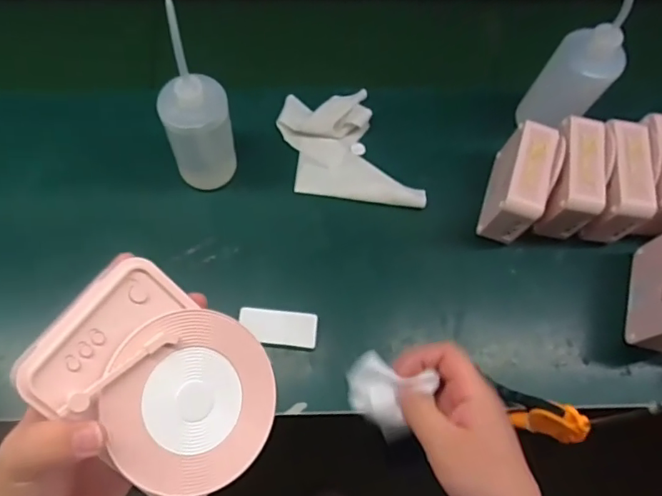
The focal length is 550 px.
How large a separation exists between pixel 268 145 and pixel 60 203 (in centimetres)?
28.4

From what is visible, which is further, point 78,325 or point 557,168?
point 557,168

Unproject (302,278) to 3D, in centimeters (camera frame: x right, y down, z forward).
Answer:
(-3.6, 3.8, 67.2)

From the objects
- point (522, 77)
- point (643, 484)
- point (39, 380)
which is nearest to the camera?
point (39, 380)

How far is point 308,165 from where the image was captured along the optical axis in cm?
71.5

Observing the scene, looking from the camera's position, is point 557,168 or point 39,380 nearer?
point 39,380

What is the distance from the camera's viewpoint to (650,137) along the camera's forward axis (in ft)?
2.176

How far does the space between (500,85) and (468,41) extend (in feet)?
0.291

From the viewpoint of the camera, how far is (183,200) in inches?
27.84

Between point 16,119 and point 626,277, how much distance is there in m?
0.795

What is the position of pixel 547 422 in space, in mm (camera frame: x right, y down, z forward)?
(228, 186, 594)

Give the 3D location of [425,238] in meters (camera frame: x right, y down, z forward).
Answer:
(0.115, -0.011, 0.684)

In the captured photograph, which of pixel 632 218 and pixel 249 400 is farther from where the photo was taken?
pixel 632 218

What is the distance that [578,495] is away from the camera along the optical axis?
1.541 metres

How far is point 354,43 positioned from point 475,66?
22.1 cm

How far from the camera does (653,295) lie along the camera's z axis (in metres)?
0.643

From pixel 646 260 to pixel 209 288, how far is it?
52.3 centimetres

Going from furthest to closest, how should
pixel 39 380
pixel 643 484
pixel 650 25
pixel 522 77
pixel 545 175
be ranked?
pixel 643 484, pixel 650 25, pixel 522 77, pixel 545 175, pixel 39 380

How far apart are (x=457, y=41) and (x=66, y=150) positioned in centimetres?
62.1

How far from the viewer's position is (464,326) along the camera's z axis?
0.656 metres

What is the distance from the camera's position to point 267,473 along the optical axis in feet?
3.330

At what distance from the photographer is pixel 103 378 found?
280 millimetres

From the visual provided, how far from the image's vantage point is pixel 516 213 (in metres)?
0.628
